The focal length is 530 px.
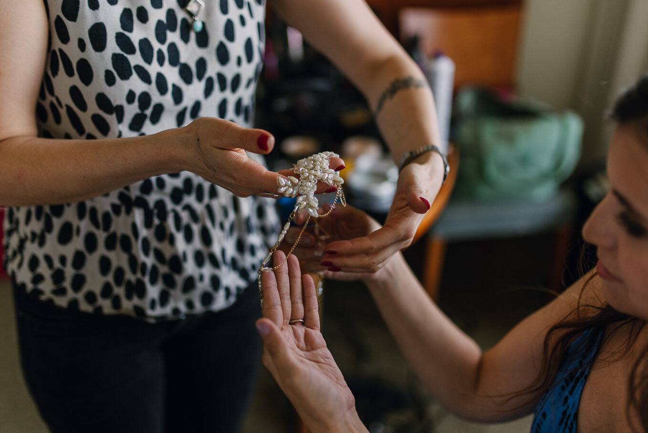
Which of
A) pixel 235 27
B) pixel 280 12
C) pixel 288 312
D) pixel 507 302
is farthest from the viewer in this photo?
pixel 507 302

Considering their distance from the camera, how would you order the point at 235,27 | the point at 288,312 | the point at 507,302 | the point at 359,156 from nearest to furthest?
the point at 288,312
the point at 235,27
the point at 359,156
the point at 507,302

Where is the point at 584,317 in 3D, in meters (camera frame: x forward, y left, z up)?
(0.85, -0.42, -0.16)

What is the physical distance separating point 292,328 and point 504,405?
1.48ft

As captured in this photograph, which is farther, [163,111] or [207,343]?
[207,343]

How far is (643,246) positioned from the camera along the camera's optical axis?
62 centimetres

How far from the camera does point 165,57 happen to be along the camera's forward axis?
827mm

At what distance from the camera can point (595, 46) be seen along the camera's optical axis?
262cm

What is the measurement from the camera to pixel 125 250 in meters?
0.89

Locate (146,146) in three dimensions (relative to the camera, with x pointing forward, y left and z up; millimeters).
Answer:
(706, 238, 93)

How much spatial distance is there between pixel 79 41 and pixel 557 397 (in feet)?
2.93

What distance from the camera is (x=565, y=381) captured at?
0.83 metres

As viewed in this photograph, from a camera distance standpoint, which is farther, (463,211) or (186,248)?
(463,211)

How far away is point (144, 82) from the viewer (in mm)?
808

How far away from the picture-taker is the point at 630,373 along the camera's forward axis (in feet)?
2.38

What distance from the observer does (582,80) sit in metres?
2.79

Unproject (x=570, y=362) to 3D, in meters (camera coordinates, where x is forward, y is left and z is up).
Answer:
(0.85, -0.39, -0.23)

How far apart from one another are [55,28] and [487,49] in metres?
2.18

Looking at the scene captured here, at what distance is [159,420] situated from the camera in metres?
1.02

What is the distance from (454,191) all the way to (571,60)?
1.25 metres

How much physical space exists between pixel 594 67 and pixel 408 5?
0.97 m

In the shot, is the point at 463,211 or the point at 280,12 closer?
the point at 280,12

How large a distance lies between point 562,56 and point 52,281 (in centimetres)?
271
